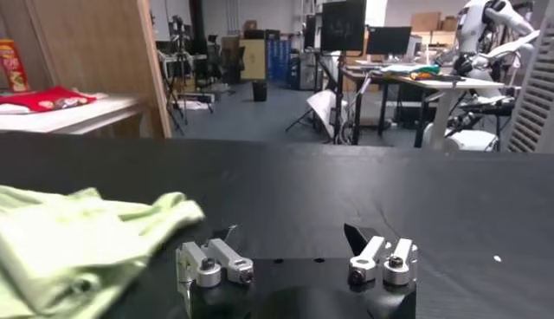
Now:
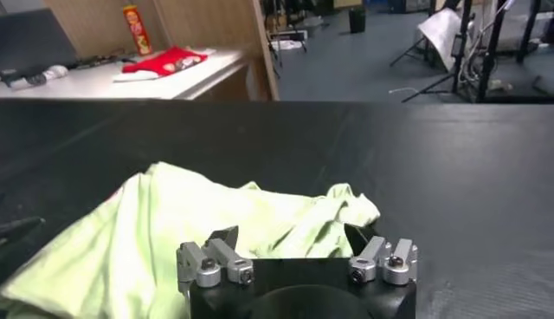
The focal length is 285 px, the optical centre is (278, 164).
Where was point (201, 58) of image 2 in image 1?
[88, 100]
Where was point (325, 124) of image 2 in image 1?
[195, 155]
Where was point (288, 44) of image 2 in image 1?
[195, 105]
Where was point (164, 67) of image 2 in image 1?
[40, 103]
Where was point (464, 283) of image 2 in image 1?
[269, 254]
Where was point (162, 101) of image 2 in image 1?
[31, 133]
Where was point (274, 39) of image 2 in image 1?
[181, 99]
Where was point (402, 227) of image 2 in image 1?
[235, 223]
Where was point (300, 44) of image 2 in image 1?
[207, 106]
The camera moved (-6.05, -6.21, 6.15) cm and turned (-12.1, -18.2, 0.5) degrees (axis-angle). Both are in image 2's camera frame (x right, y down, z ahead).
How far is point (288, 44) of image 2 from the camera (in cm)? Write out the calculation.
In image 1: (195, 105)
Lens distortion: small
Without the rotation = (195, 105) rotated by (12.1, 18.2, -0.5) degrees = (285, 42)
Parallax in x = 285 - 288 = -3 px, too small to triangulate
Depth by eye ≈ 452.3 cm
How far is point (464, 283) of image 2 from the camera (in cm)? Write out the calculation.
In image 1: (269, 254)
Lens distortion: small
Without the rotation = (269, 254) rotated by (12.1, 18.2, -0.5) degrees = (361, 193)
Parallax in x = 361 - 464 = -103 px
Pixels from centre = 361 - 278 = 83 px
Depth = (focal length · move right - pixels from centre · move ahead) / parallax = (285 · (-6.05) - 83 · 6.15) / (-103) = (-1724.25 - 510.45) / (-103) = -2234.7 / (-103) = 21.7 cm
